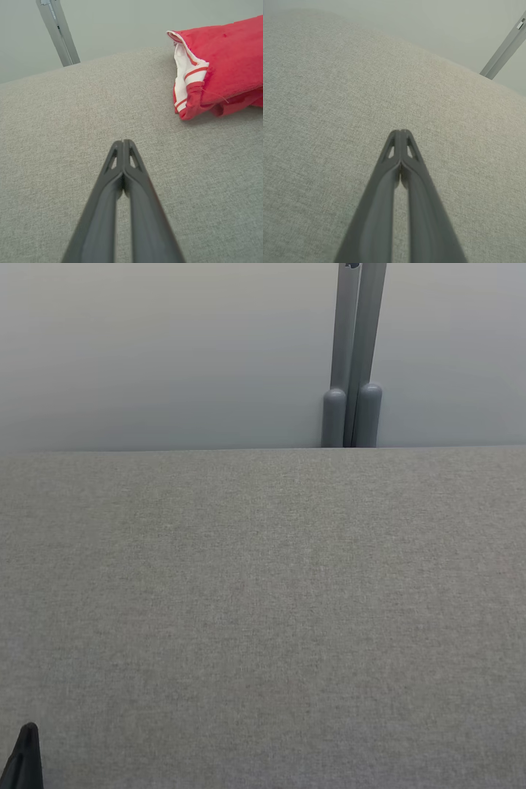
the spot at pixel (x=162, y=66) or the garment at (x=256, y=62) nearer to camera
the garment at (x=256, y=62)
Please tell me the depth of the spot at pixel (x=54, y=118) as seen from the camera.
approx. 25.0 centimetres
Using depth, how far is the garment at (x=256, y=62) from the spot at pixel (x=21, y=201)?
approx. 26.4 centimetres
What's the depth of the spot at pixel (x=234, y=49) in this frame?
approx. 19.6 centimetres
